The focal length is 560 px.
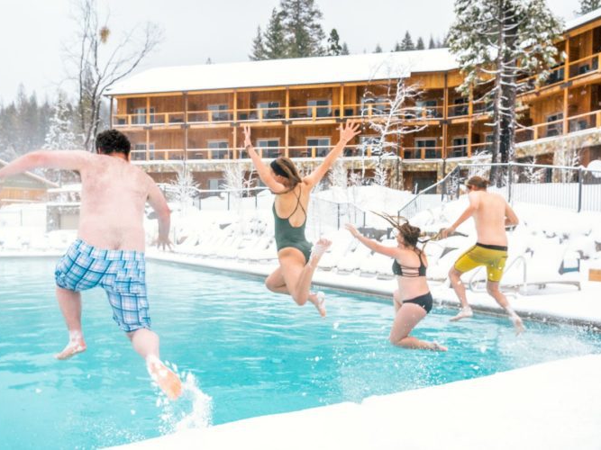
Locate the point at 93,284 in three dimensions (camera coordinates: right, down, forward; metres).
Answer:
(-1.29, 0.37, 3.49)

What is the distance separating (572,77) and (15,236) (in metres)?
26.4

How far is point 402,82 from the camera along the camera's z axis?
3160 cm

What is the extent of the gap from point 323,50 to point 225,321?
48732mm

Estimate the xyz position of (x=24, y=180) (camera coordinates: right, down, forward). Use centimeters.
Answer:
(-2315, -374, 4677)

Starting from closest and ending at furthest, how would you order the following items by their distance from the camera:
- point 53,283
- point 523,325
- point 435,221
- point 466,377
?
1. point 466,377
2. point 523,325
3. point 53,283
4. point 435,221

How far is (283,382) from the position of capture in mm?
5080

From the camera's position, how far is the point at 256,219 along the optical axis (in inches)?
898

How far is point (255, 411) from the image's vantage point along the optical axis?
4.37 meters

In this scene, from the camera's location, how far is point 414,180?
34028 mm

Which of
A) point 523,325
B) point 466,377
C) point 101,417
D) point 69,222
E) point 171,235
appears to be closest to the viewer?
point 101,417

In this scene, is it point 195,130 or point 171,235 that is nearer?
point 171,235

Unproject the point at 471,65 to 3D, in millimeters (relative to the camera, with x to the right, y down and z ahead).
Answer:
(7112, -6647, 23467)

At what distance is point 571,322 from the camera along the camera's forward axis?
677cm

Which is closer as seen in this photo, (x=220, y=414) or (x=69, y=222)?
(x=220, y=414)

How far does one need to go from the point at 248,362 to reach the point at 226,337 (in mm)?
1291

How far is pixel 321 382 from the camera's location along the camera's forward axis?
5.05m

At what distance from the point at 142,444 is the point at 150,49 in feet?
92.9

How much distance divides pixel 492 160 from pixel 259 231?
10431 millimetres

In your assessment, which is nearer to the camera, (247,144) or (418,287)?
(247,144)

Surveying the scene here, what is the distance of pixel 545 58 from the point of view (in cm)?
2253

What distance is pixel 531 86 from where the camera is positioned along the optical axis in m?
29.9

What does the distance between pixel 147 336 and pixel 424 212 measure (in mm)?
14574
